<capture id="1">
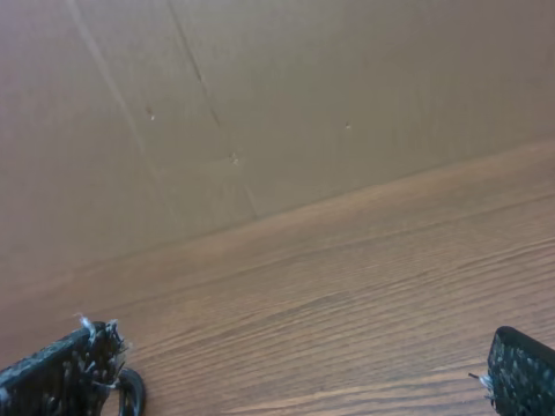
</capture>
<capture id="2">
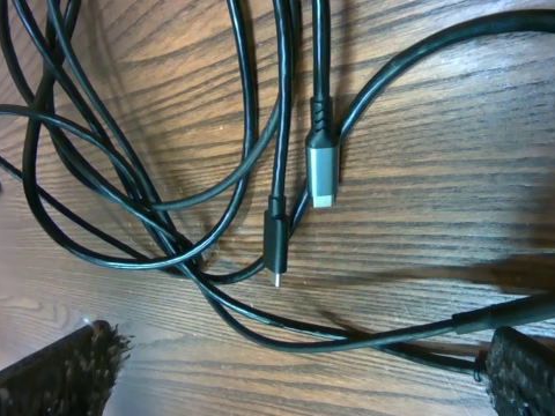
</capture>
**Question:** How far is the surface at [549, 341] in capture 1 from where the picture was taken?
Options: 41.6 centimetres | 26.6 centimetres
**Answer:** 26.6 centimetres

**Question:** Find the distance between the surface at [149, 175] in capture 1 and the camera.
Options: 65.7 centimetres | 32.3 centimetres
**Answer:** 65.7 centimetres

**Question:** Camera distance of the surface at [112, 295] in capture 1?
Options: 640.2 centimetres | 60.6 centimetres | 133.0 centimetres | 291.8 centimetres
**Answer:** 60.6 centimetres

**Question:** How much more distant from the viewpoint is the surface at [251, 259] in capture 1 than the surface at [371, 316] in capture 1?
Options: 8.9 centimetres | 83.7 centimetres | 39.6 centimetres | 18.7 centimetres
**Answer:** 18.7 centimetres

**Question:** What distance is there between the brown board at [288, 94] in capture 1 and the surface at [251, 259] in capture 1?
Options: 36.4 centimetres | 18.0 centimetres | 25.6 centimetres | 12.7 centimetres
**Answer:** 25.6 centimetres

